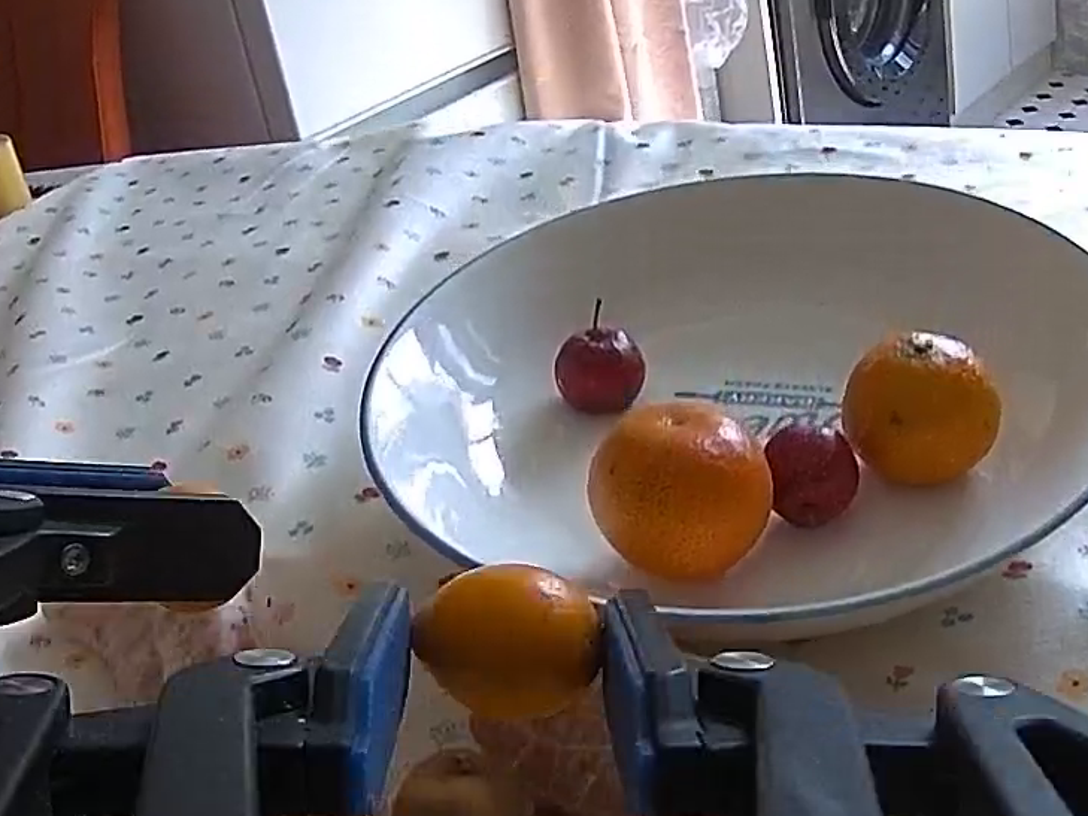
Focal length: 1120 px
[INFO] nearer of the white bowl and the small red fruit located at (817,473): the small red fruit
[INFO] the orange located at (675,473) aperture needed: 4 centimetres
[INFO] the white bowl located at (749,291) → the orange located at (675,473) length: 13 centimetres
